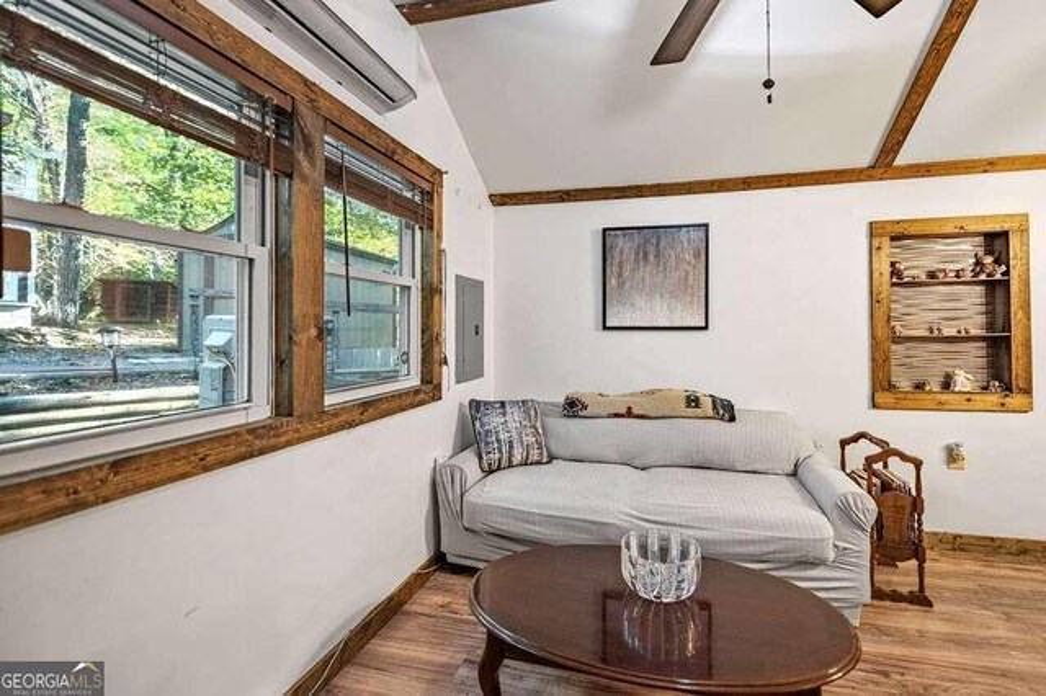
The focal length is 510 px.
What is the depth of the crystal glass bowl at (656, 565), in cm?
163.4
